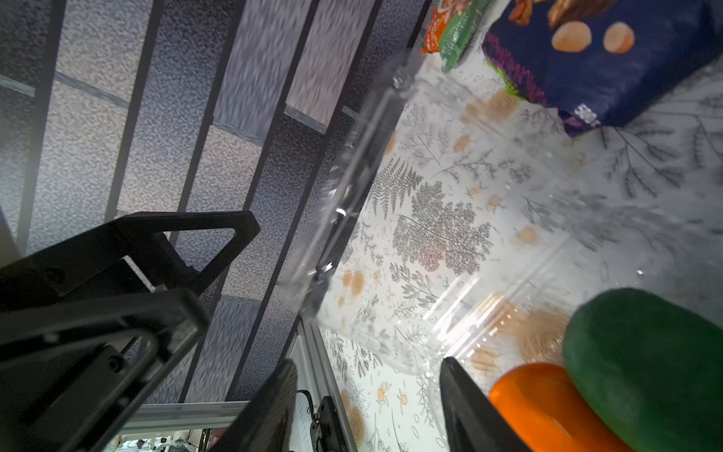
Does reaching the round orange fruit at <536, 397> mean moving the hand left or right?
Right.
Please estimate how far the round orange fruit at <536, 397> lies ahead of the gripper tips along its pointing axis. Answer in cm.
1.5 cm.
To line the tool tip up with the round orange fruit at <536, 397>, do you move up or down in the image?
Down.
